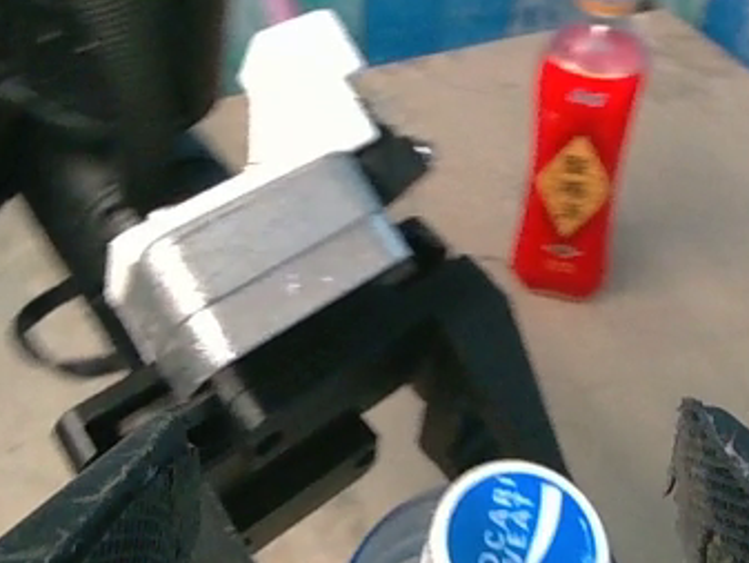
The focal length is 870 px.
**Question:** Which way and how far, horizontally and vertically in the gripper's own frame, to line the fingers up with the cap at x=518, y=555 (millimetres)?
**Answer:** The sideways and vertical offset from the gripper's axis to the cap at x=518, y=555 is 14 millimetres to the right and 47 millimetres down.

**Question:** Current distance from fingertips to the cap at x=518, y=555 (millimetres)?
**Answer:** approx 54 millimetres

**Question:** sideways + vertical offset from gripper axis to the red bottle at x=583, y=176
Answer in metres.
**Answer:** You'd move 0.086 metres to the right and 0.169 metres down.

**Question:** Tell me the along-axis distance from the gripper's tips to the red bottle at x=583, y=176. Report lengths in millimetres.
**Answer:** 370 millimetres along the approach axis.

